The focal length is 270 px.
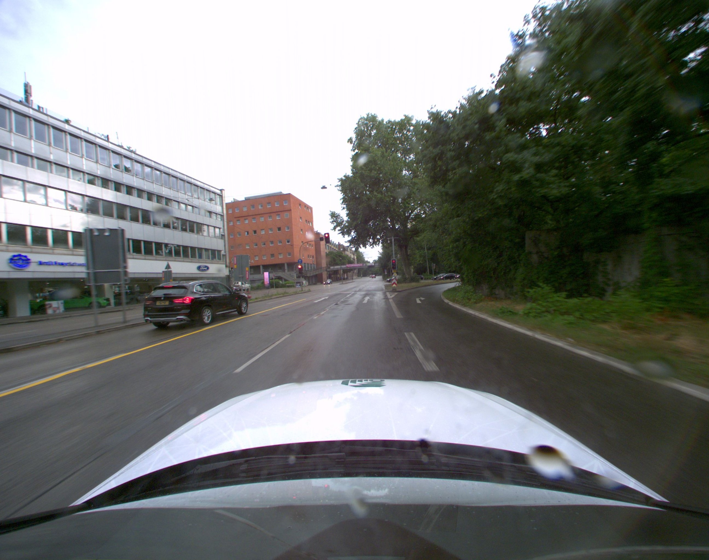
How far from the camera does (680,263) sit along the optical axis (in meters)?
6.73

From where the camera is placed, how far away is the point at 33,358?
5980mm

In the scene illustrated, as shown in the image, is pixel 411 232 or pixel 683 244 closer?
pixel 683 244

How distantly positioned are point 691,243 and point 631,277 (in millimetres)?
2588

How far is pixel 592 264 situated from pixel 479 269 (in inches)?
236

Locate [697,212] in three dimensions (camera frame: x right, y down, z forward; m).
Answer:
(8.27, -1.59, 6.50)

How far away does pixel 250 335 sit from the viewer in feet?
24.2

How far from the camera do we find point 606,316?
6243mm

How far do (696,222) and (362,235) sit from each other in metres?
33.6

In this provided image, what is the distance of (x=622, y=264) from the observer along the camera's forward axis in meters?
9.28

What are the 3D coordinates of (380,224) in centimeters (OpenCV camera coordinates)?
(283, -710, 3513)

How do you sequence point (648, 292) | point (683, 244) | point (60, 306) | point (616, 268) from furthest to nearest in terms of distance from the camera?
1. point (60, 306)
2. point (616, 268)
3. point (648, 292)
4. point (683, 244)

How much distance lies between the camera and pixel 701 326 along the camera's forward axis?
4.93m

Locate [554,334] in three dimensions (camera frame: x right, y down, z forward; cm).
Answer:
(446, 127, 609)

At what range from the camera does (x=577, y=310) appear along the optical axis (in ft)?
21.1

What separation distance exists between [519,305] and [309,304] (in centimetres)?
1070

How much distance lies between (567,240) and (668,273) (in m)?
3.37

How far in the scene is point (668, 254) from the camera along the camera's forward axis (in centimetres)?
687

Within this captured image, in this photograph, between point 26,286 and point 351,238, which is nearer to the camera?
point 26,286

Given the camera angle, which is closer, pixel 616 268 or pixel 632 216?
pixel 632 216

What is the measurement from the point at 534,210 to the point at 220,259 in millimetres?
41216

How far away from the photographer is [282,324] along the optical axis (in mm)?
9005

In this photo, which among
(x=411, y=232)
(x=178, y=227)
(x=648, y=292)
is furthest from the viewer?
(x=411, y=232)
